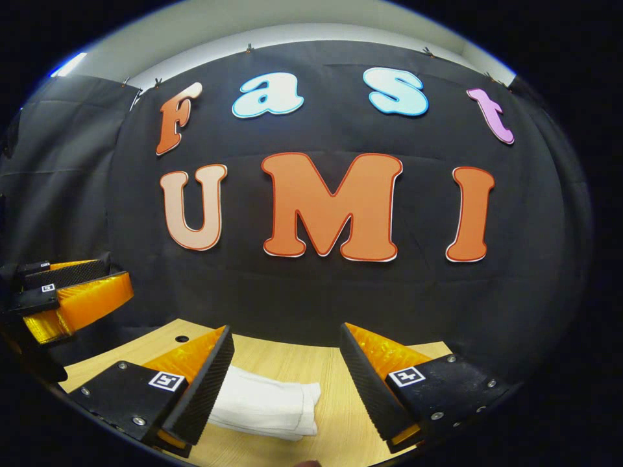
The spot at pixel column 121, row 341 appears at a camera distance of 17.3in.
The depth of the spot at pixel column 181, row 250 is 24.4in.
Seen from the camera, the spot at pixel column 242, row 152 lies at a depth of 21.7in.
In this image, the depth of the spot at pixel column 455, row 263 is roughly 20.7in.
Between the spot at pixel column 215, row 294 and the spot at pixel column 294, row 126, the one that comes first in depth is the spot at pixel column 294, row 126.
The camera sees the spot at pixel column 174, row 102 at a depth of 21.4in.
